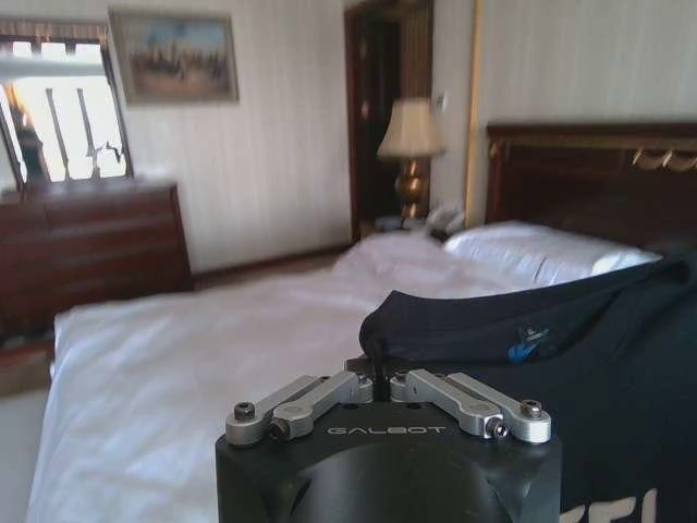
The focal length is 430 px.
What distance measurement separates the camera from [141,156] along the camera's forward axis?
3.123 m

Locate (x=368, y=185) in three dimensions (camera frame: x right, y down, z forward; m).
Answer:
(0.161, -0.747, 3.898)

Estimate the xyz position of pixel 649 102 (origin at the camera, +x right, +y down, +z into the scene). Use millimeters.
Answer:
(1183, -655, 1687)

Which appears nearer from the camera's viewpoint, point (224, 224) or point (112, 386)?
point (112, 386)

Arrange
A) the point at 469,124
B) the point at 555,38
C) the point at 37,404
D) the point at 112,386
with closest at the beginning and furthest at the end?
the point at 112,386
the point at 37,404
the point at 555,38
the point at 469,124

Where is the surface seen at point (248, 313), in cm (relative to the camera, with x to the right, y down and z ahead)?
(-34.8, 15.4, 146.6)

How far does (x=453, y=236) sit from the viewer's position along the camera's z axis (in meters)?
2.200

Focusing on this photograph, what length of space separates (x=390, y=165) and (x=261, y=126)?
1157 millimetres

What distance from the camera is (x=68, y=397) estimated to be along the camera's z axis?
1081 millimetres

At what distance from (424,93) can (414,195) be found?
0.705 m

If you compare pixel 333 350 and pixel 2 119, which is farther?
pixel 2 119

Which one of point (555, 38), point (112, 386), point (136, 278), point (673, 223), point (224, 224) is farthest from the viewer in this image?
point (224, 224)

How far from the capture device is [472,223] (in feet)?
8.725

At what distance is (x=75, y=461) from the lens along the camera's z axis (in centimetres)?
86.5

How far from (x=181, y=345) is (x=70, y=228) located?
1901 millimetres

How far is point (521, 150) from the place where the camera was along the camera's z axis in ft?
7.248

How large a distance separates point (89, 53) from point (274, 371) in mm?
2794

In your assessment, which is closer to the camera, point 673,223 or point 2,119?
point 673,223

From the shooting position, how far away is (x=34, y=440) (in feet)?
3.818

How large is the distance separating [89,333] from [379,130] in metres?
2.989

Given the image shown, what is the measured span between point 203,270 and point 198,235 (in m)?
0.295

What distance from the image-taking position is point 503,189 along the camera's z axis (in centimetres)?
236.6

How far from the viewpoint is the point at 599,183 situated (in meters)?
1.886
